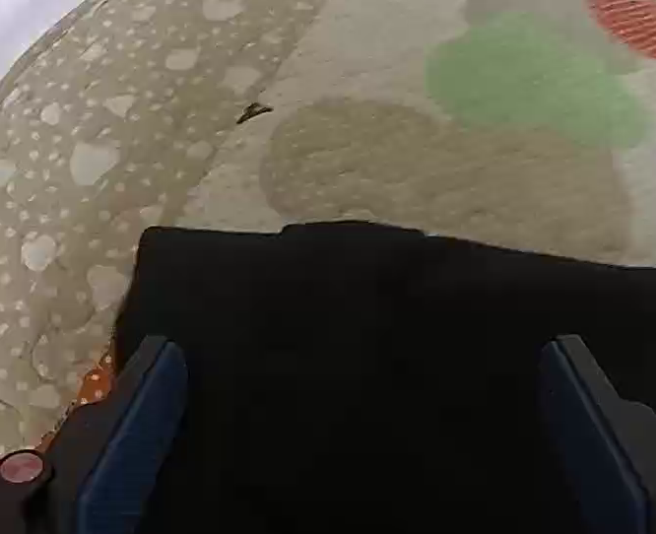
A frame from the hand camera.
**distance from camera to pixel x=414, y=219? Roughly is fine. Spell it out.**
Seven inches

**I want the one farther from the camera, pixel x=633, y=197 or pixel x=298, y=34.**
Pixel x=298, y=34

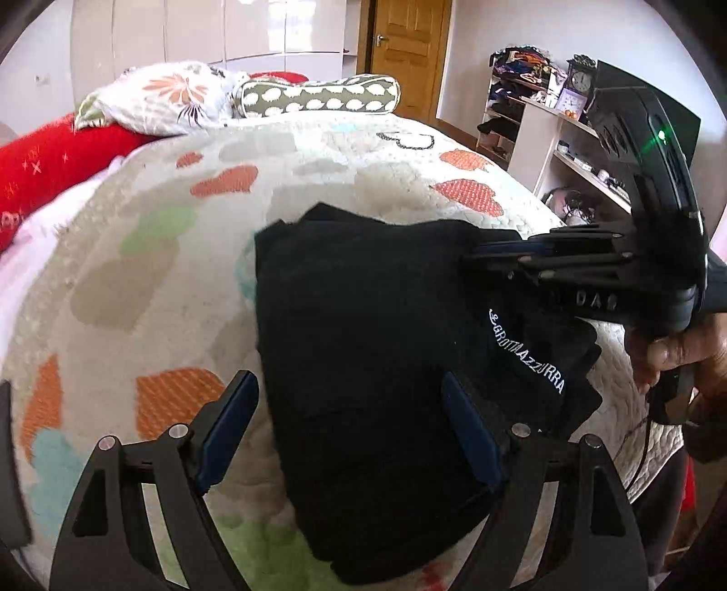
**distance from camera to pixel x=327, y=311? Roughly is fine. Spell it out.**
Five inches

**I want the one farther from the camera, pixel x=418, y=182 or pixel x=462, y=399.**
Pixel x=418, y=182

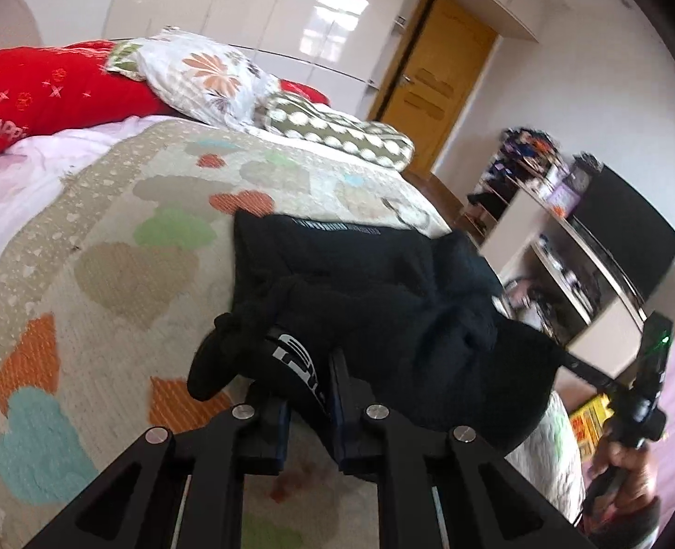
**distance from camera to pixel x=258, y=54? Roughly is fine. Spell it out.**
Fifty-nine inches

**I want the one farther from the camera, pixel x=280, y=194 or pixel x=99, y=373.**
Pixel x=280, y=194

